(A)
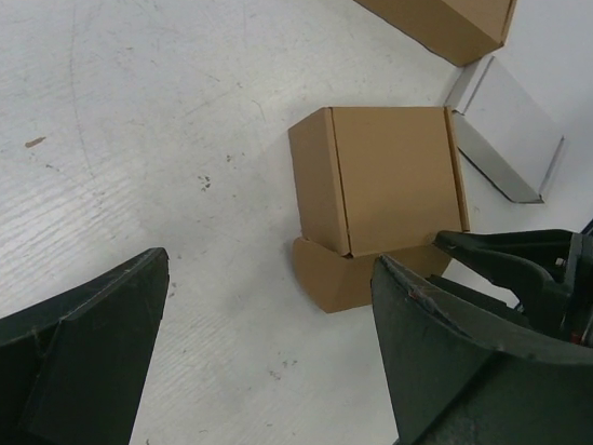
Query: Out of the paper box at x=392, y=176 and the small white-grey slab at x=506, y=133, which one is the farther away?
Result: The small white-grey slab is farther.
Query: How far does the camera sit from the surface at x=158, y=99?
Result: Close to 29.7 cm.
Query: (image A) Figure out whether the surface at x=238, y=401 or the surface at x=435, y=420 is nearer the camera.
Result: The surface at x=435, y=420 is in front.
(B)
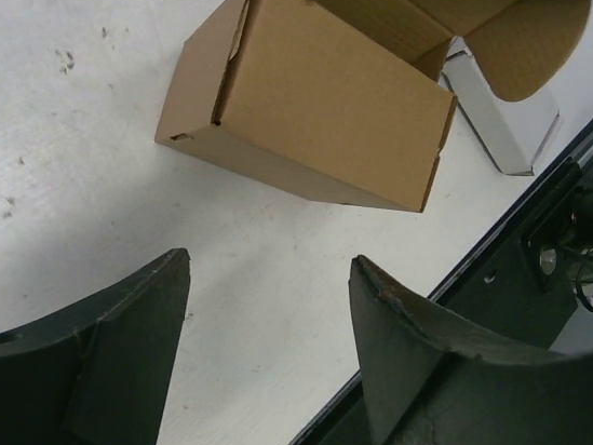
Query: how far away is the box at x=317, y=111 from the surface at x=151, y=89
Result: Estimated: 11.6 cm.
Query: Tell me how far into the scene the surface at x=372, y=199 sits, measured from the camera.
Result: The camera is 20.0 cm from the surface at x=372, y=199.
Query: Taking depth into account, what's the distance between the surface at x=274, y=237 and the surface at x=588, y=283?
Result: About 38.6 cm apart.
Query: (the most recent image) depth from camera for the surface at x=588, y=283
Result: Somewhere near 46.8 cm.
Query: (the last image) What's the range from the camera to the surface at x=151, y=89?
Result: The camera is 23.4 cm from the surface at x=151, y=89.
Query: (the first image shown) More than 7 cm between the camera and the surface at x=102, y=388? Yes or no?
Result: Yes
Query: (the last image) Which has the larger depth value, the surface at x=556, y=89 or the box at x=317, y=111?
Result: The surface at x=556, y=89 is further away.
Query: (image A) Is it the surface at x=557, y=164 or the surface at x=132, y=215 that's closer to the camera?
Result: The surface at x=132, y=215, it seems.
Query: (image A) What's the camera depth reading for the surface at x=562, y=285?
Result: Maybe 22.2 cm.
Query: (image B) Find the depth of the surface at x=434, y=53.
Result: Roughly 21.5 cm from the viewpoint.
